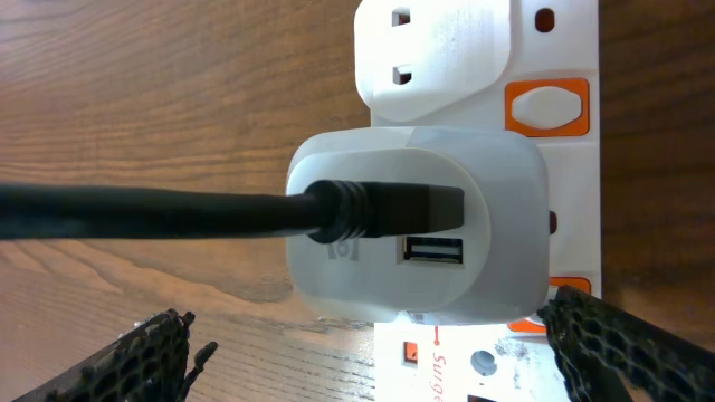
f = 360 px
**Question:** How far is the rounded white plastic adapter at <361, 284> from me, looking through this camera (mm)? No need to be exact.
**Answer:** 87 millimeters.

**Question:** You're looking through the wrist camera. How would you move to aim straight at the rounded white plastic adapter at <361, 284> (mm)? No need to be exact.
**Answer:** 2 millimeters right; 16 millimeters up.

